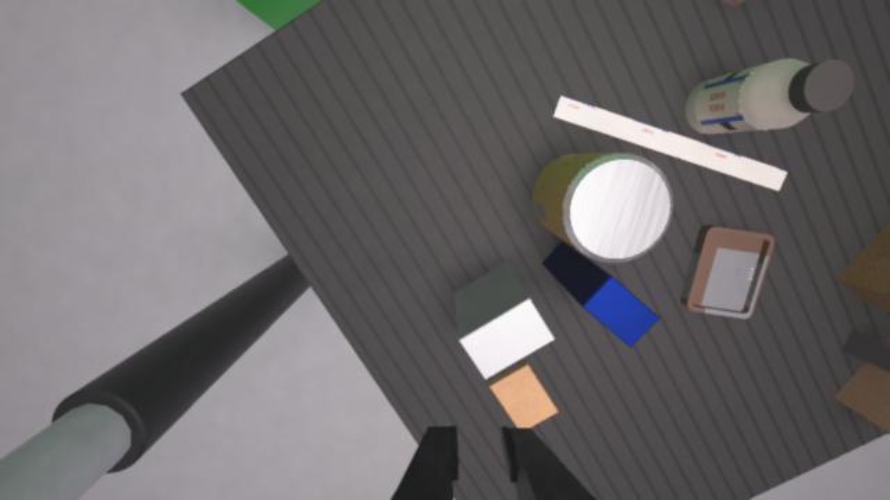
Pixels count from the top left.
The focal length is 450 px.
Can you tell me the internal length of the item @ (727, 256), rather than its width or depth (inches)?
~3 inches
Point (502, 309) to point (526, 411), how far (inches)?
~7 inches
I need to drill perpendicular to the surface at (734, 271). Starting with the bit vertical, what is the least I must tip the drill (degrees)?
~0°
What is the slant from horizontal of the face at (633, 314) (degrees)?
~0°
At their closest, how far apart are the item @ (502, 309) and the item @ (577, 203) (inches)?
~2 inches
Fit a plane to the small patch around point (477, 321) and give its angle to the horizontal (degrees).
~89°
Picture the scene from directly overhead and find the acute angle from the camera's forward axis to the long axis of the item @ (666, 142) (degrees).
~70°
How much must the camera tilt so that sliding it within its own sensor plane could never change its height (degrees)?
~12°
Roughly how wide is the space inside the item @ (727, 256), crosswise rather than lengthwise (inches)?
~2 inches
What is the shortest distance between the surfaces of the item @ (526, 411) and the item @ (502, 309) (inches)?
~2 inches
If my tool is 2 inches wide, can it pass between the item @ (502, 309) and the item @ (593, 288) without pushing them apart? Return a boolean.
false
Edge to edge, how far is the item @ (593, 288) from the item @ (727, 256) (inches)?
~3 inches
